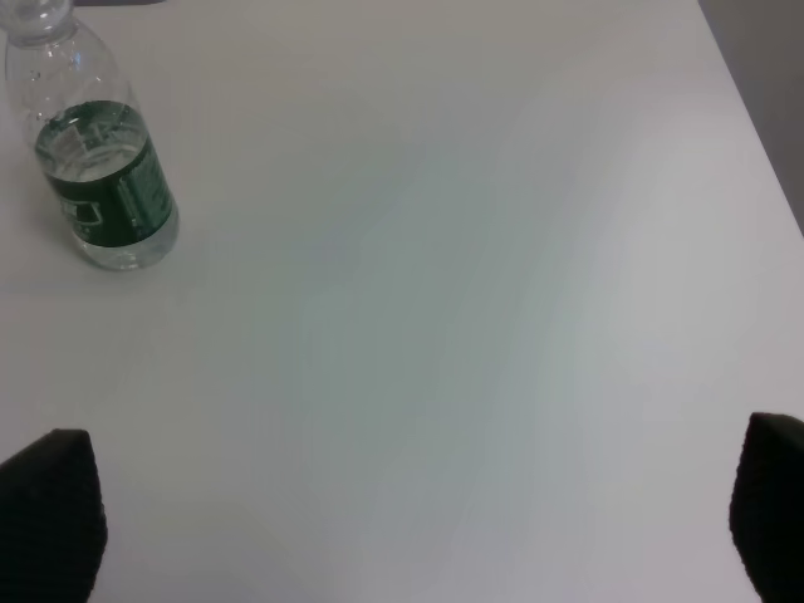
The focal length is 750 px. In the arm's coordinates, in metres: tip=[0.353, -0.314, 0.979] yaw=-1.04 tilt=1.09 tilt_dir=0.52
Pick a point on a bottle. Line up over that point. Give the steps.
Bottle: pixel (107, 176)
Spot straight below the gripper: below the picture
Offset right in the picture ≈ -0.142 m
Offset up in the picture ≈ 0.232 m
Picture right, in the arm's axes = (cos(yaw), sin(yaw)) = (cos(-1.04), sin(-1.04)) = (0.506, -0.862)
Picture up, in the arm's axes = (-sin(yaw), cos(yaw)) = (0.862, 0.506)
Move = offset right × picture right + offset up × picture up = -0.142 × (0.506, -0.862) + 0.232 × (0.862, 0.506) = (0.128, 0.240) m
New position = tip + move = (0.353, -0.314) + (0.128, 0.240) = (0.481, -0.074) m
Distance to move = √(0.128² + 0.240²) = 0.272 m
Lined up before moving (within 0.02 m)? 0.272 ≥ 0.02, so no
